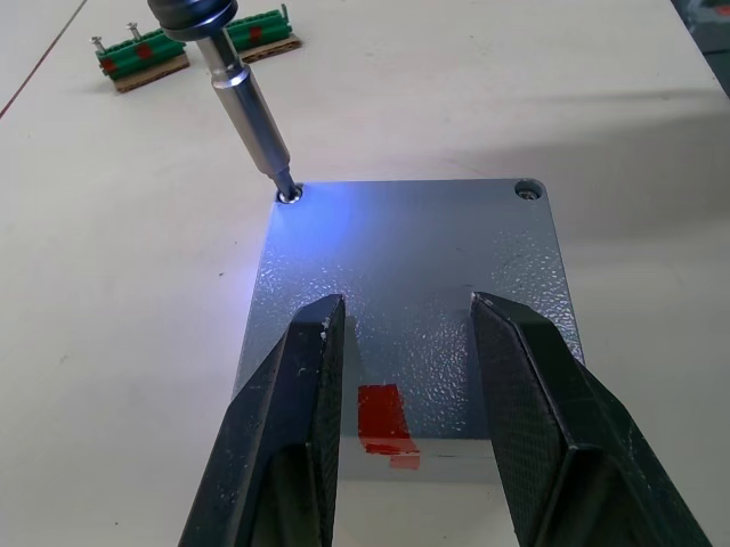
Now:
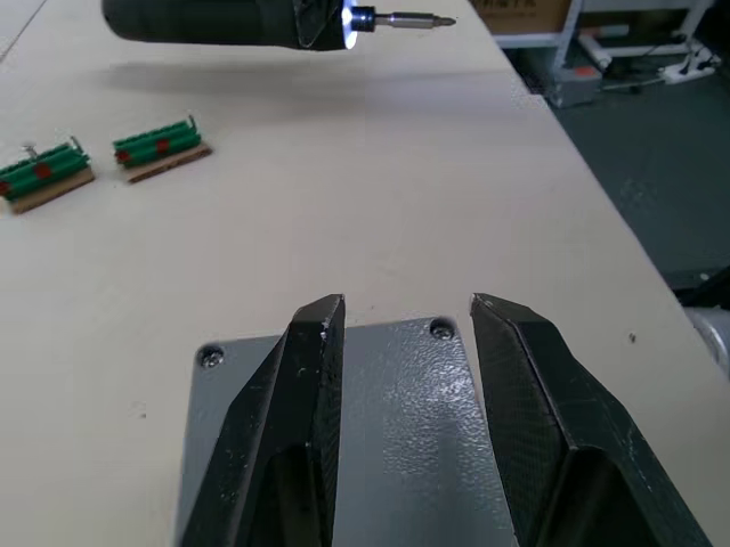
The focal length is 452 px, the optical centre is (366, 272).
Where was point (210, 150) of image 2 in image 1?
[300, 43]
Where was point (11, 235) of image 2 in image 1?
[114, 111]
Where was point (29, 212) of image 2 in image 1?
[130, 92]
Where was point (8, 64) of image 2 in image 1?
out of view
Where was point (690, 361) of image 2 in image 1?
out of view
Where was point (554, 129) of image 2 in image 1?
[685, 37]
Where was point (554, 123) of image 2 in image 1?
[686, 31]
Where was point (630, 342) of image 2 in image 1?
out of view
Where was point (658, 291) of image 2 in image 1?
out of view
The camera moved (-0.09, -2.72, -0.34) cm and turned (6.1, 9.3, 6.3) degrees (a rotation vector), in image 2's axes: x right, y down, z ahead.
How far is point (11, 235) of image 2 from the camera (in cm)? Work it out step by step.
Same point in image 1: (114, 111)
Lens distortion: too large to triangulate
Estimated depth ~ 23.4 cm
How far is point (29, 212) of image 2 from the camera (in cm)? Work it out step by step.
Same point in image 1: (130, 92)
Lens distortion: too large to triangulate
Estimated depth ~ 24.3 cm
